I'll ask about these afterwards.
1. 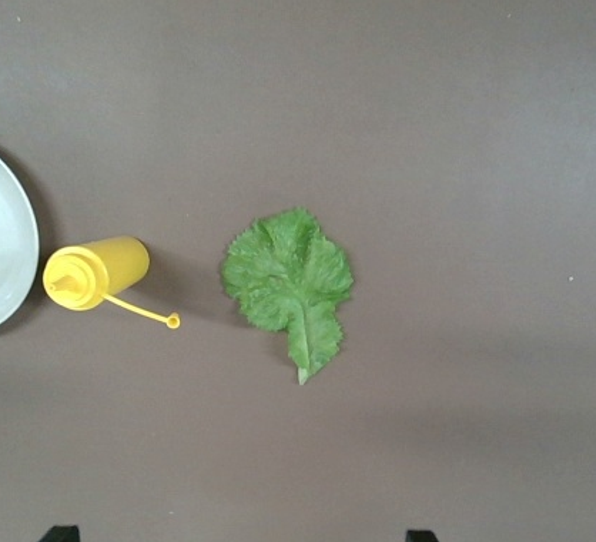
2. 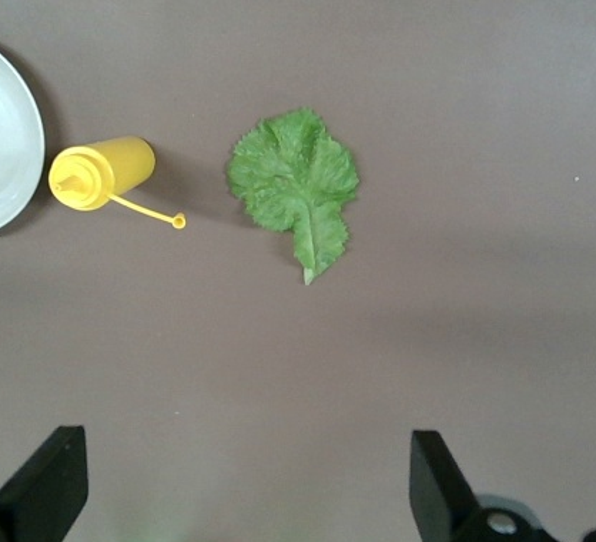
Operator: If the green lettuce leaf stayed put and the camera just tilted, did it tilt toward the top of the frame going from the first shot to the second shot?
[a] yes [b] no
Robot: [b]
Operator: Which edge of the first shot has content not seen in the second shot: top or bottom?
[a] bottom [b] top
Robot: [b]
